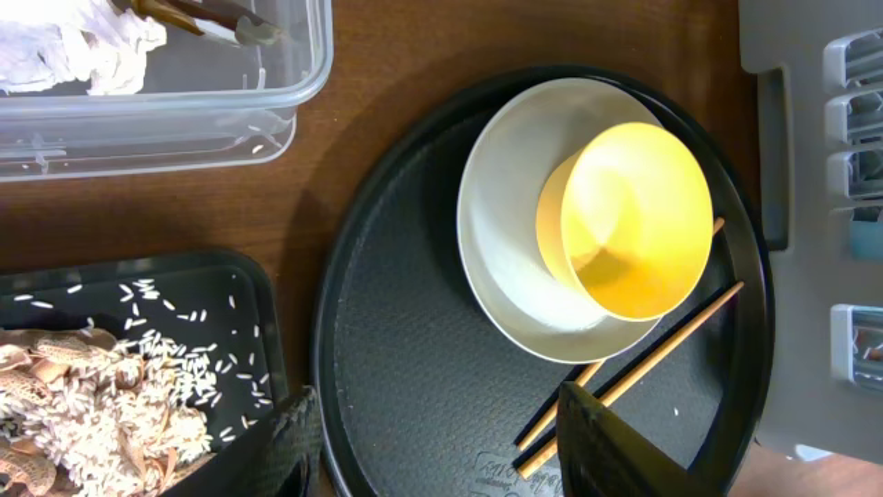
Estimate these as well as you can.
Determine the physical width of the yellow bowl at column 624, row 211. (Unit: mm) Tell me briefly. It measures about 117 mm.
